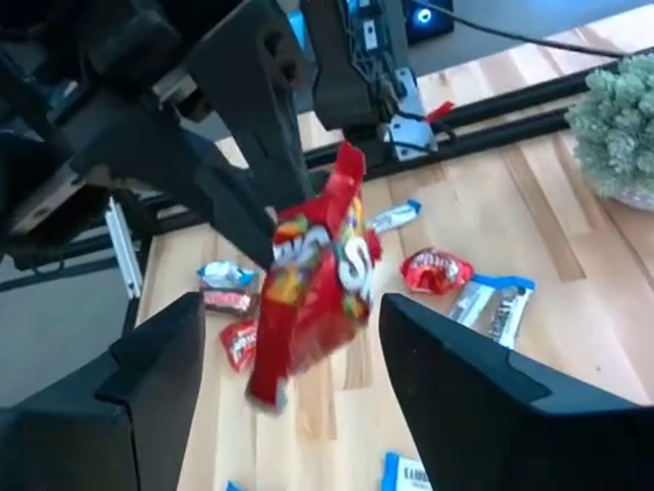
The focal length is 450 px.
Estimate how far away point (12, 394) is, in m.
1.788
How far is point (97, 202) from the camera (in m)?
0.184
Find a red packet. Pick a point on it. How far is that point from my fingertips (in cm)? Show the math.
Where the fingertips would meet: at (305, 318), depth: about 10.9 cm
Red packet: at (326, 247), depth: about 10.9 cm
Forward = object depth - fingertip depth = 10.9 - 10.9 = 0.0 cm
Right of the fingertips: about 0.5 cm
Down from the fingertips: about -1.7 cm
Total distance = sqrt(forward^2 + right^2 + down^2) = sqrt(0.0^2 + 0.5^2 + (-1.7)^2) = 1.8 cm
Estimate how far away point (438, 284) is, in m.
0.475
